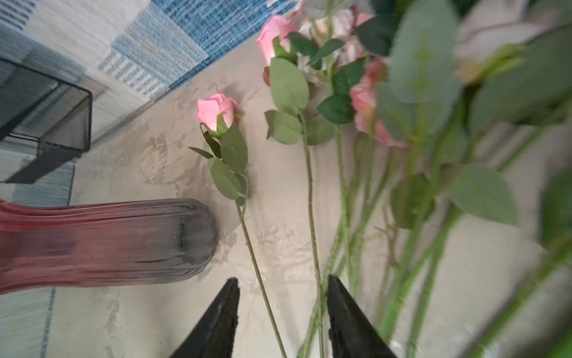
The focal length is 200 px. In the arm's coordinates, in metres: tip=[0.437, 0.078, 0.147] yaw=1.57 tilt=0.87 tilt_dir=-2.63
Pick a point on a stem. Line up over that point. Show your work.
Stem: at (241, 218)
Spot straight below the gripper: (343, 262)
Gap right in the picture ≈ -0.122 m
Gap up in the picture ≈ 0.044 m
Picture right, in the arm's axes = (cos(yaw), sin(yaw)) = (cos(1.57), sin(1.57)) = (0.001, 1.000)
Picture up, in the arm's axes = (-sin(yaw), cos(yaw)) = (-1.000, 0.001)
Move = gap right × picture right + gap up × picture up = -0.122 × (0.001, 1.000) + 0.044 × (-1.000, 0.001) = (-0.044, -0.122) m
Goal = tip + move = (0.437, 0.078) + (-0.044, -0.122) = (0.393, -0.044) m
Distance to move = √((-0.044)² + (-0.122)²) = 0.130 m
Already lined up (within 0.02 m)? 0.130 ≥ 0.02, so no
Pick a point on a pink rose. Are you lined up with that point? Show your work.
Pink rose: at (219, 103)
Spot straight below the gripper: (343, 262)
Gap right in the picture ≈ -0.147 m
Gap up in the picture ≈ 0.192 m
Picture right, in the arm's axes = (cos(yaw), sin(yaw)) = (cos(1.57), sin(1.57)) = (0.001, 1.000)
Picture up, in the arm's axes = (-sin(yaw), cos(yaw)) = (-1.000, 0.001)
Move = gap right × picture right + gap up × picture up = -0.147 × (0.001, 1.000) + 0.192 × (-1.000, 0.001) = (-0.192, -0.147) m
Goal = tip + move = (0.437, 0.078) + (-0.192, -0.147) = (0.245, -0.069) m
Distance to move = √((-0.192)² + (-0.147)²) = 0.242 m
Lined up (within 0.02 m)? 0.242 ≥ 0.02, so no
